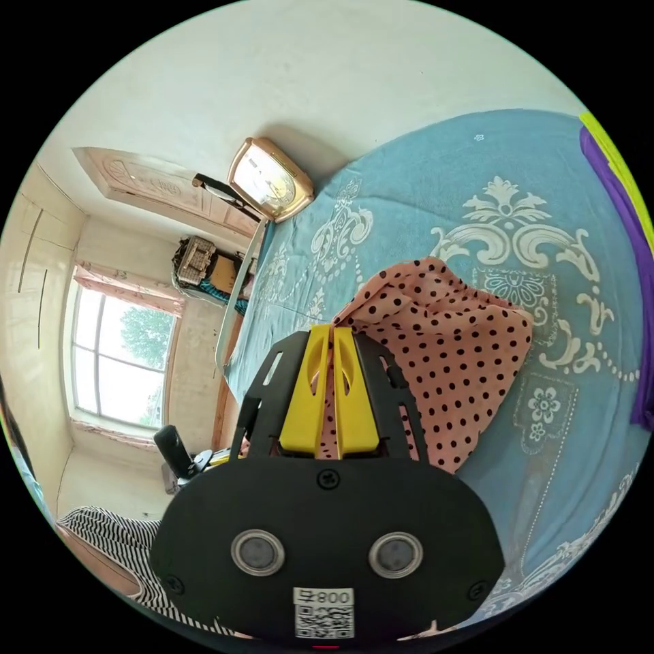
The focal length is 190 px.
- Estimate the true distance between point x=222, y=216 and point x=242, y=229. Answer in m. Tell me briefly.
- The distance from point x=222, y=216 to point x=242, y=229 is 0.310 metres.
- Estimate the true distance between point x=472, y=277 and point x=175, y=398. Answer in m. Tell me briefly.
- The distance from point x=472, y=277 to point x=175, y=398 is 4.553 metres.
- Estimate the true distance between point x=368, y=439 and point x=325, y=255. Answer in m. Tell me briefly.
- The distance from point x=368, y=439 to point x=325, y=255 is 0.593 metres.
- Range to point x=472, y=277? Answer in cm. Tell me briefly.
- In camera coordinates, point x=472, y=277 has a depth of 24.2 centimetres.
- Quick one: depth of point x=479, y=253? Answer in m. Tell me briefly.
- From the lens, point x=479, y=253 is about 0.234 metres away.
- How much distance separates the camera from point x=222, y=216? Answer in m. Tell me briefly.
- The range from the camera to point x=222, y=216 is 1.635 metres.
